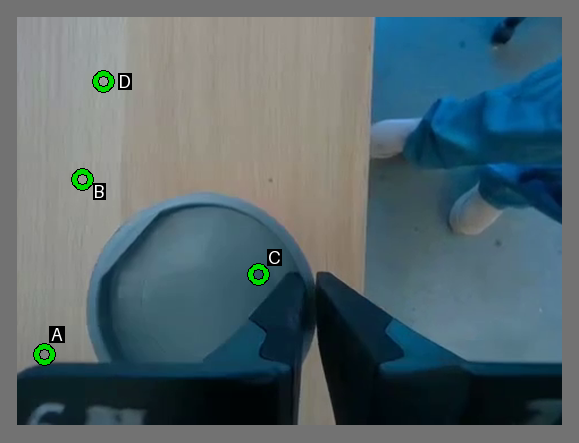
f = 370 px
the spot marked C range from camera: 4 in
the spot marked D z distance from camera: 6 in
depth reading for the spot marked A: 6 in
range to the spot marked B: 6 in
